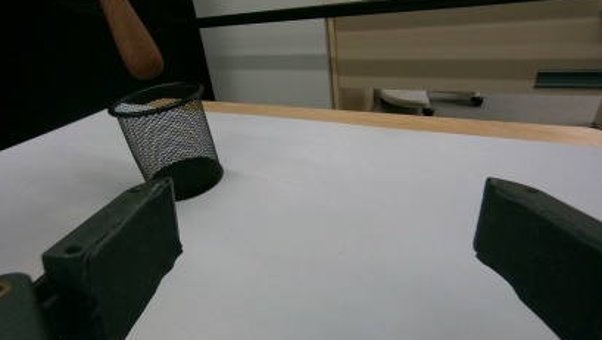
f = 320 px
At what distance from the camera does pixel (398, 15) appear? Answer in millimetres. 1262 millimetres
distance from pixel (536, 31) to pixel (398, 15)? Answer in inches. 18.6 inches
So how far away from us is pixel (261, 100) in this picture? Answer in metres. 1.782 metres
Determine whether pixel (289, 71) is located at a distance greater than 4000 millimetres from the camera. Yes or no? no
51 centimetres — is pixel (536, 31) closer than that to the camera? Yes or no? no
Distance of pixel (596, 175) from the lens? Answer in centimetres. 28.4 centimetres
